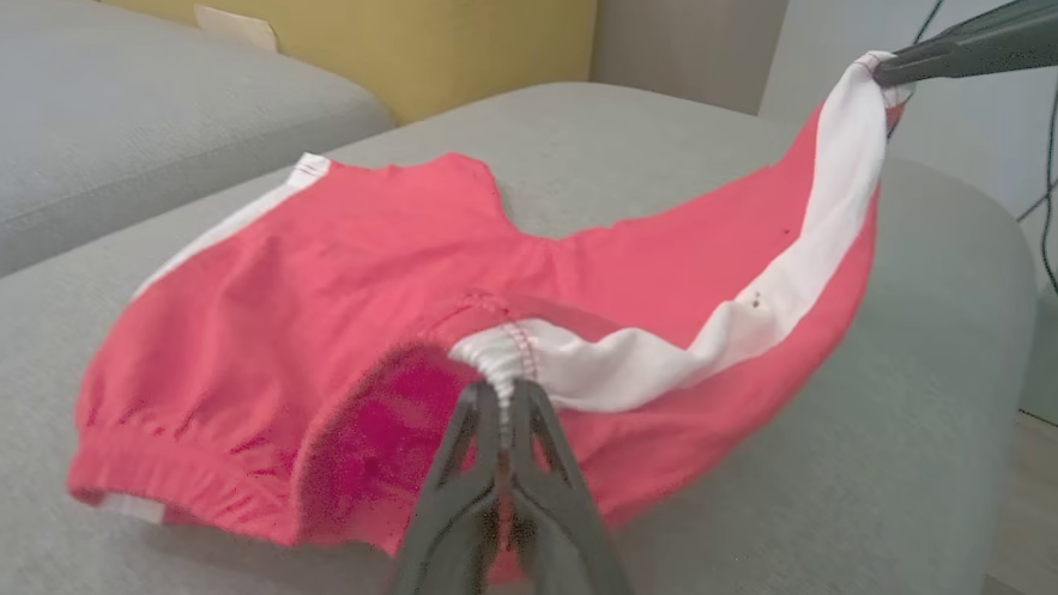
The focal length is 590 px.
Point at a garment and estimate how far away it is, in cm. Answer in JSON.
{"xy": [295, 350], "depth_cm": 23.7}
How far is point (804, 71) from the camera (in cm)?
94.2
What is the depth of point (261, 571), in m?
0.187
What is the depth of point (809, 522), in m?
0.224
